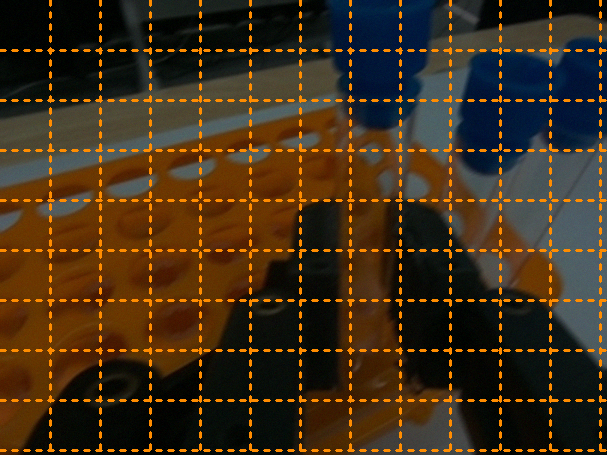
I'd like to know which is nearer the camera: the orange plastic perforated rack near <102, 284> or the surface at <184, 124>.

the orange plastic perforated rack near <102, 284>

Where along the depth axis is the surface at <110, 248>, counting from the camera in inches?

5.4 in

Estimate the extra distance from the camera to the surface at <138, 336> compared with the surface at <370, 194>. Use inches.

1.6 in

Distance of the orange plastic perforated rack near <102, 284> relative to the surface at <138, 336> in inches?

1.0 in

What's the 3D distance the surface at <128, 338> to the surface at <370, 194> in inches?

3.1 in

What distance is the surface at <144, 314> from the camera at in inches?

4.8 in

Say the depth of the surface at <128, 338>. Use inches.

4.6 in

